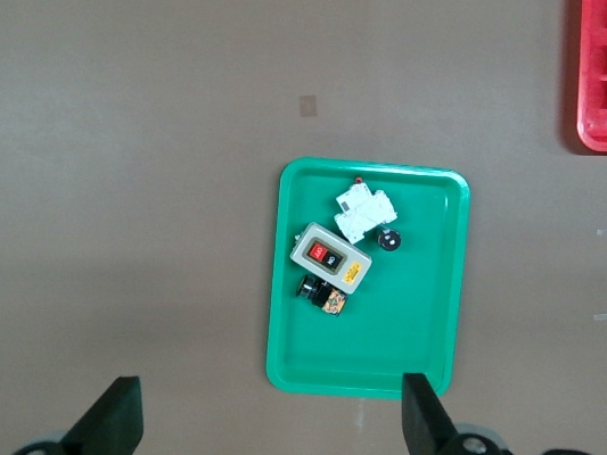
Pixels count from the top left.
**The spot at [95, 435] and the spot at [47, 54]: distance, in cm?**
The distance is about 64.0 centimetres.

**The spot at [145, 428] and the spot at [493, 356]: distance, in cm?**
The distance is about 52.8 centimetres.

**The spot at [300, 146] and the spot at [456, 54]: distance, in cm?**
The distance is about 25.6 centimetres.

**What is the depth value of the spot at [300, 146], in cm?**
It's roughly 62.1 centimetres from the lens.

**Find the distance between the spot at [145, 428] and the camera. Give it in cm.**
65.6 centimetres or so.

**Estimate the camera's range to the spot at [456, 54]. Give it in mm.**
The spot at [456, 54] sits about 614 millimetres away.

